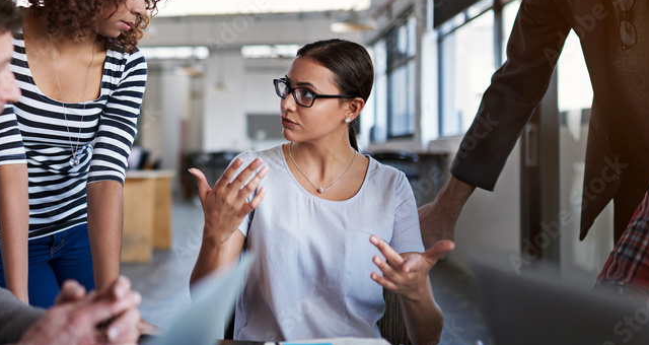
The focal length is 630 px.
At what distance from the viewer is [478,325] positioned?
4.02 m

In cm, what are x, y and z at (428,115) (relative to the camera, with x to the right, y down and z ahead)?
(137, -76, 836)

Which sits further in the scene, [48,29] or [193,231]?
[193,231]

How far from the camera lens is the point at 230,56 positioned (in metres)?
15.5

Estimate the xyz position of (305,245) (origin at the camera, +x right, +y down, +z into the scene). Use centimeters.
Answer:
(-5, 19, 167)

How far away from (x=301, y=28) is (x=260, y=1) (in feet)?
5.85

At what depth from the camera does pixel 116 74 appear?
5.50ft

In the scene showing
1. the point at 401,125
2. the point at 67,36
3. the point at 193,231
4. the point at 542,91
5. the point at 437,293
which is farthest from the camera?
the point at 401,125

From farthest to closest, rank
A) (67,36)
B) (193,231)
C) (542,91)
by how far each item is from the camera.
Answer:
(193,231)
(542,91)
(67,36)

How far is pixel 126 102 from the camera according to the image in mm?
1706

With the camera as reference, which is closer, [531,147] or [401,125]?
[531,147]

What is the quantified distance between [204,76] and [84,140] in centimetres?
1578

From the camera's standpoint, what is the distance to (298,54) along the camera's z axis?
6.18 ft

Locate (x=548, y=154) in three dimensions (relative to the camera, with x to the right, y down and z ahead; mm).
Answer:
(1136, -92, 3225)

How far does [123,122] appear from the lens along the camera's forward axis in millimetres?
1690

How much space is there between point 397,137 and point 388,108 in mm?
967

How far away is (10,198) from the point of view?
1.47 m

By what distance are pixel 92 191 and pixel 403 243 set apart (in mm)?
817

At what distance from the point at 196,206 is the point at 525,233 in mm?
9976

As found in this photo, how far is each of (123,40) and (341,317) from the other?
92cm

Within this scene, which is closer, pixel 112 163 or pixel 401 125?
pixel 112 163

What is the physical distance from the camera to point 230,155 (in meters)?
12.2

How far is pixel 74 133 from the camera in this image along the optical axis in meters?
1.65
